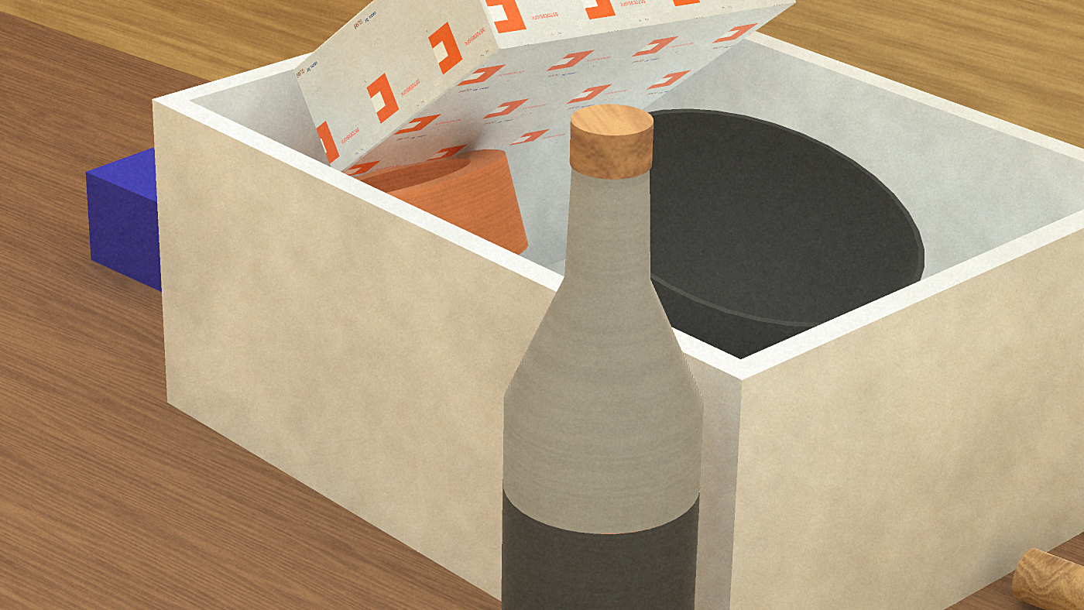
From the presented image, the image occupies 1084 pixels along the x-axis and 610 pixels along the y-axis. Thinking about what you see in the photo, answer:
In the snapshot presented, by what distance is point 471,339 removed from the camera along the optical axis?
3.949ft

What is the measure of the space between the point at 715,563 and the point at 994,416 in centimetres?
17.2

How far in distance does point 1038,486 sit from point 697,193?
21.1cm

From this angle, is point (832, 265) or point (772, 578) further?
point (832, 265)

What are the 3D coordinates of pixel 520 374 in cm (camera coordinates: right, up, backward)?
(-0.8, -2.6, -101.7)

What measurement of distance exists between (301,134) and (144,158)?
19.7 centimetres

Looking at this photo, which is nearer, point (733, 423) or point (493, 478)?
point (733, 423)

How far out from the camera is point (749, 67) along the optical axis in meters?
1.436

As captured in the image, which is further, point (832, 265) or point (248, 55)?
point (248, 55)

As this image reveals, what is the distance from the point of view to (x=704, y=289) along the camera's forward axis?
1.249 metres

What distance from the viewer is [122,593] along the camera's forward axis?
49.07 inches

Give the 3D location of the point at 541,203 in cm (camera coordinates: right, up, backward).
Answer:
(0.0, 5.8, -154.5)

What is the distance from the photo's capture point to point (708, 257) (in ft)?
4.165

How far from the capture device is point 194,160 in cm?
132.8

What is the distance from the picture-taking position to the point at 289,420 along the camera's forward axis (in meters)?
1.333

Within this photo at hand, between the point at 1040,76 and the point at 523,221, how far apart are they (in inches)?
11.79

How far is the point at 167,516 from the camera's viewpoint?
1309 mm
